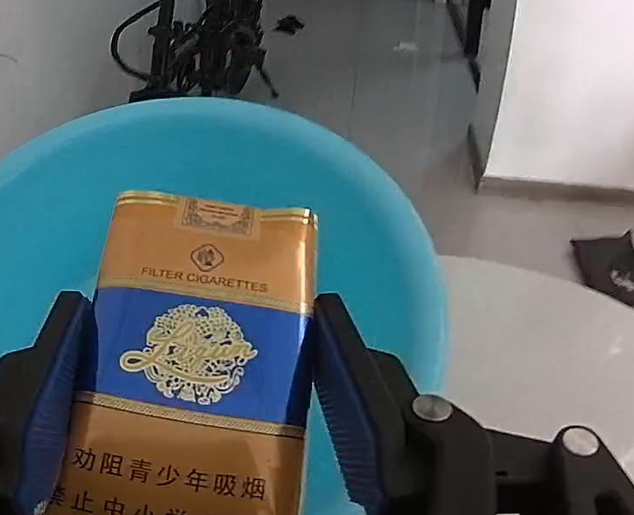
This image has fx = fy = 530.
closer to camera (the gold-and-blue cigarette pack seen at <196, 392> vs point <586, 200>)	The gold-and-blue cigarette pack seen at <196, 392>
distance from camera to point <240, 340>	0.3 feet
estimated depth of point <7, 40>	3.4 feet
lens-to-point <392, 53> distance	7.8 feet
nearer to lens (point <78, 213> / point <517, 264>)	Point <78, 213>
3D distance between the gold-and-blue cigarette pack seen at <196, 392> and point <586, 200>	6.0 feet
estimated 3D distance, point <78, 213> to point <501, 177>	5.1 feet
